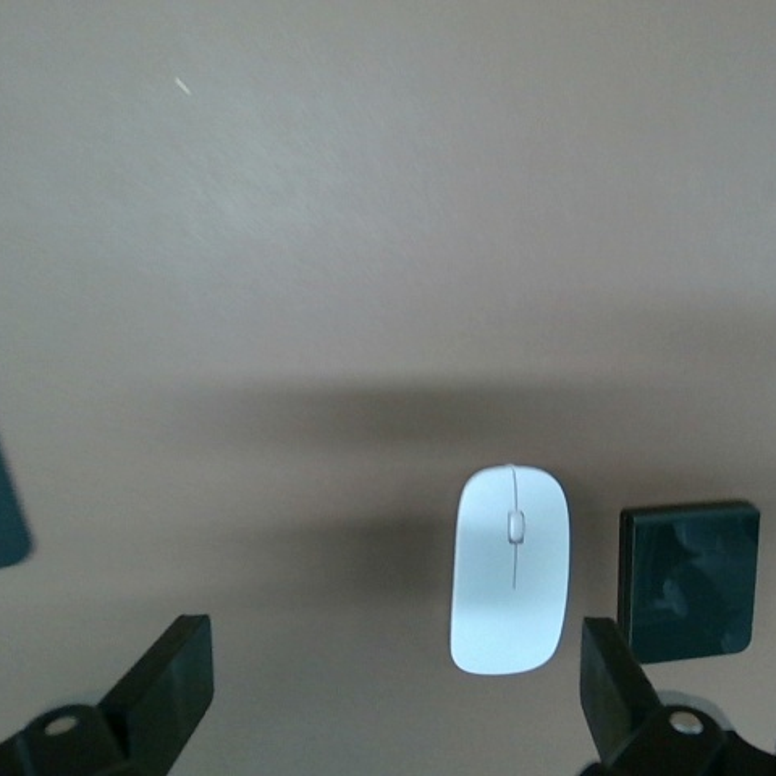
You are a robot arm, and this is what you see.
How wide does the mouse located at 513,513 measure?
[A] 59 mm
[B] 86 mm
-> A
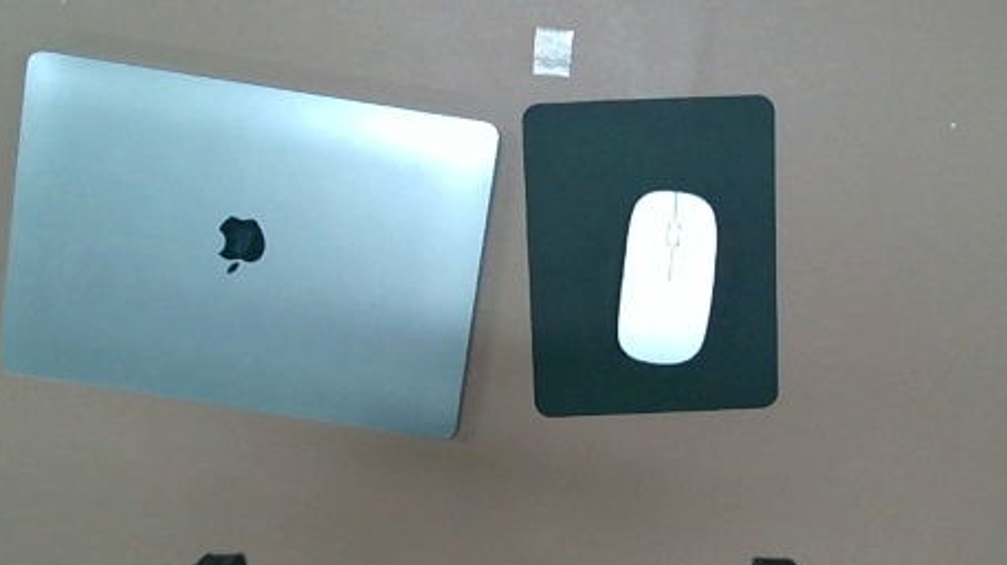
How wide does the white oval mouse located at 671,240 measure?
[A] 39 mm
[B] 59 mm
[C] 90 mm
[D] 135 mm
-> B
